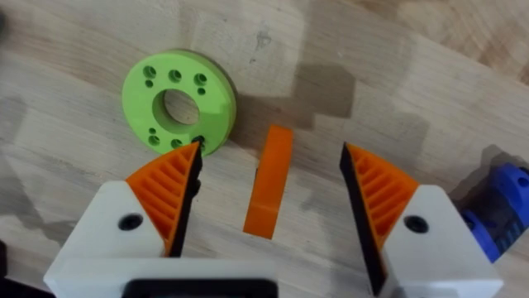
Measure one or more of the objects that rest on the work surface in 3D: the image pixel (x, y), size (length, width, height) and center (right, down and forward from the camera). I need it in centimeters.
1. orange rectangular block: [269, 184]; [4.3, 2.0, 8.9]; [0.5, 1.5, 22.3] cm
2. green plastic ring: [145, 85]; [8.7, 8.0, 2.3]; [-6.6, -3.8, 24.2] cm

